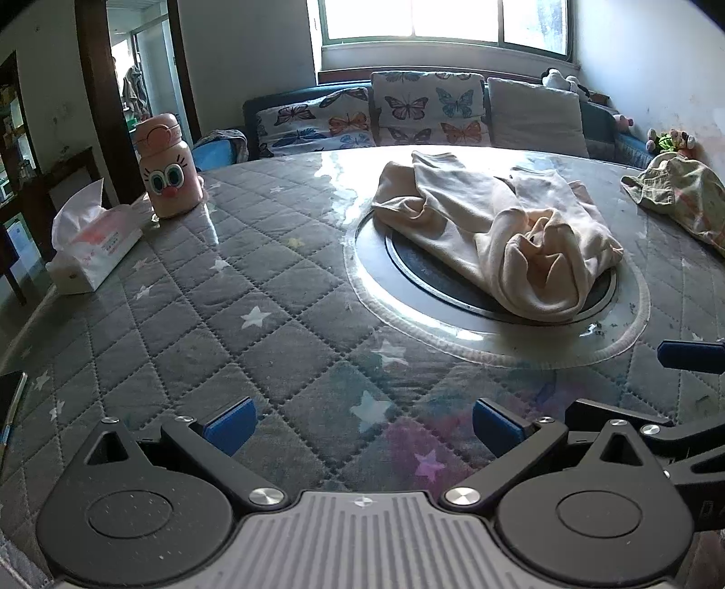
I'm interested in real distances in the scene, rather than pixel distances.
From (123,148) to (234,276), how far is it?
264.5 centimetres

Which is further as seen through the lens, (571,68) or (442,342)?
(571,68)

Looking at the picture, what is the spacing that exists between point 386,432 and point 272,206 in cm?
32.5

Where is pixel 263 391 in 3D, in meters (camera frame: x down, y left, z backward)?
(0.045, 0.063, -0.199)

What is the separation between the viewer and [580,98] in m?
1.428

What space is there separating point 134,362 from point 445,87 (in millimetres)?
1825

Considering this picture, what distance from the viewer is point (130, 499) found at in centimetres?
4.6

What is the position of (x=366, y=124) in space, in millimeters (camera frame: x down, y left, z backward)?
(-1008, -6, -1540)

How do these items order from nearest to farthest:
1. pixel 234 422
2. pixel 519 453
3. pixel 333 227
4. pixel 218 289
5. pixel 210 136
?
pixel 519 453 < pixel 234 422 < pixel 218 289 < pixel 333 227 < pixel 210 136

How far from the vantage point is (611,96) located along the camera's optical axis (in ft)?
5.043

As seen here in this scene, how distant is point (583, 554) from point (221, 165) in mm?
1645

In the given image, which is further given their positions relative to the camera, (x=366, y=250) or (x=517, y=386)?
(x=366, y=250)

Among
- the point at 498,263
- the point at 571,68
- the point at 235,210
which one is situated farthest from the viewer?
the point at 571,68

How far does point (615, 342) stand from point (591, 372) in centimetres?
4.4

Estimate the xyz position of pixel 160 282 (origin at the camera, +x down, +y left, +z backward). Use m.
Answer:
(-0.037, 0.210, -0.298)

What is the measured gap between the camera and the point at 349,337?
0.228 m

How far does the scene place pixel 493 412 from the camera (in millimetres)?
121

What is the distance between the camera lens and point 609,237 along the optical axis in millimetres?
287

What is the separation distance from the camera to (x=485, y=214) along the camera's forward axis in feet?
1.019

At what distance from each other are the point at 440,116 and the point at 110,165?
232.1cm

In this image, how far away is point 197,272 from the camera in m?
0.304

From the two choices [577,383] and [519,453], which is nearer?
[519,453]

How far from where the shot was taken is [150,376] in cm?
21.1
